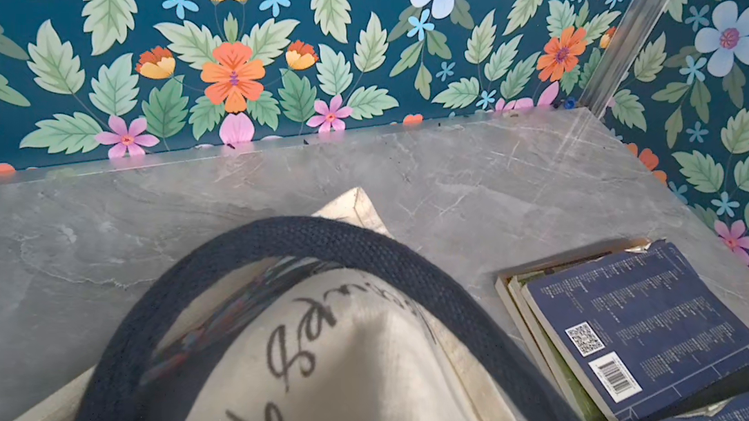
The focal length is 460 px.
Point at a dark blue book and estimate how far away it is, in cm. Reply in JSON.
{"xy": [652, 341], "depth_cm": 41.3}
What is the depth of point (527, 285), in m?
0.44
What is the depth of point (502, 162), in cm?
63.7
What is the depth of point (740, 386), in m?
0.40
